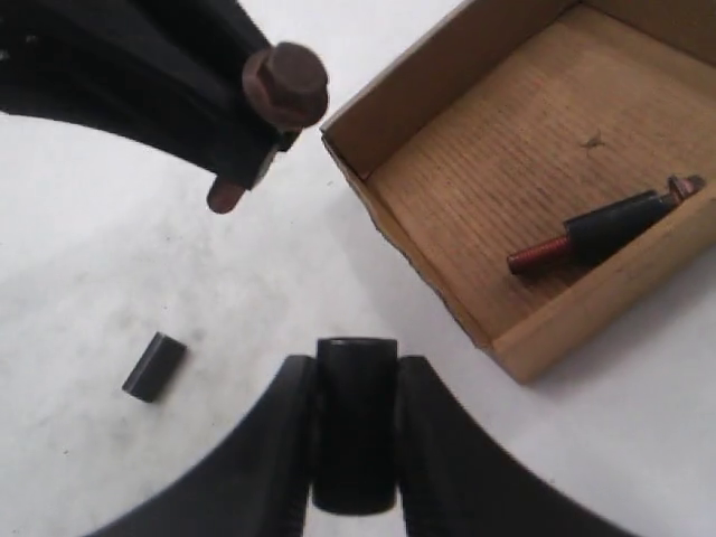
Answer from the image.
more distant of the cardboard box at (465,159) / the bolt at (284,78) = cardboard box
